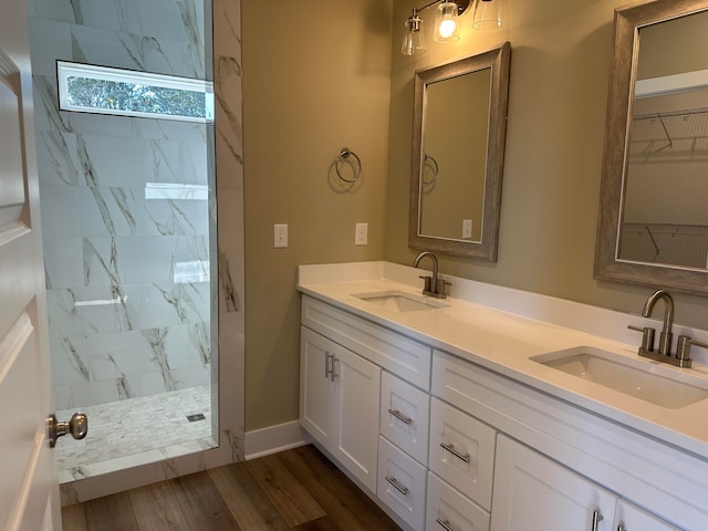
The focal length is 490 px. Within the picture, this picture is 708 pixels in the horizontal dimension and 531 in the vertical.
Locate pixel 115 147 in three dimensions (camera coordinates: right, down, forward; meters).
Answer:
(-1.45, -0.72, 2.98)

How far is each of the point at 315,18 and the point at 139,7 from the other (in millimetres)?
1330

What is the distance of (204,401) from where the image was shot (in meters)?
3.23

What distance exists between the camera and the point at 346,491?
2.21 metres

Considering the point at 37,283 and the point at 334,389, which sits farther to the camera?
the point at 334,389

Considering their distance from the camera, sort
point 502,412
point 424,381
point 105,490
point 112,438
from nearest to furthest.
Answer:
point 502,412
point 424,381
point 105,490
point 112,438

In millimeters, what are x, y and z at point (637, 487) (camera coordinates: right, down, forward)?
(626, 490, 1084)

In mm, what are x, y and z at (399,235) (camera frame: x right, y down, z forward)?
(243, -161, 2596)

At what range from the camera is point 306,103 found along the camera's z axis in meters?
2.38

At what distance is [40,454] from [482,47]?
204cm

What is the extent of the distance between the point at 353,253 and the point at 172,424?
145 cm

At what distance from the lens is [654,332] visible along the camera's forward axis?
1482 millimetres

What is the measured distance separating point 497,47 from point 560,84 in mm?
346

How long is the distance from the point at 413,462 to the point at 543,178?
1.16 metres

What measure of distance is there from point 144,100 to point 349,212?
1.56 metres

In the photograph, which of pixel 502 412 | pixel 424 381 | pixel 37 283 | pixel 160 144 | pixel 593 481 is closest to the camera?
pixel 37 283

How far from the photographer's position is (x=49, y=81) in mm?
2754

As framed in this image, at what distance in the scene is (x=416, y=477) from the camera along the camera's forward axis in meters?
1.77

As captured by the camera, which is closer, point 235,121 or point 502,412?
point 502,412

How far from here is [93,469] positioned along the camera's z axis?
86.1 inches

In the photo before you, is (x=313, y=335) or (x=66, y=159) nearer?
(x=313, y=335)

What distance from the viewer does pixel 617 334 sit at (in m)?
1.62

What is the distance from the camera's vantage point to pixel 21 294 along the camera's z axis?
2.14 ft
